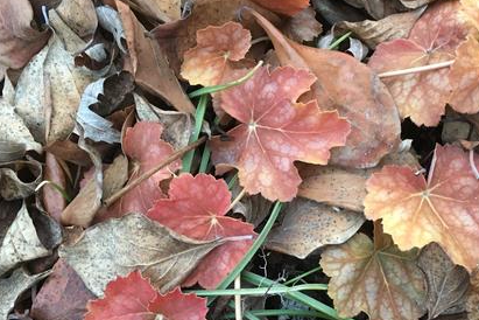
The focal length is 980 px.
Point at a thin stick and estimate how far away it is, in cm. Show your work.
Location: (152, 172)
Opposite edges: (104, 204), (203, 138)
Apparent size = √((203 − 104)² + (204 − 138)²) = 119 px
Real size ≈ 5.7 cm
Depth = focal length × real size / apparent size = 980 × 5.7 / 119 = 46.9 cm
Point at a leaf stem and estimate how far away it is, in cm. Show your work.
Location: (416, 69)
Opposite edges: (375, 75), (453, 62)
Apparent size = √((453 − 375)² + (75 − 62)²) = 79 px
Real size ≈ 3.8 cm
Depth = focal length × real size / apparent size = 980 × 3.8 / 79 = 47.1 cm
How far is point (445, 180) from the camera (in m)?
0.460
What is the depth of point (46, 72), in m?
0.485
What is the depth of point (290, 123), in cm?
45.9
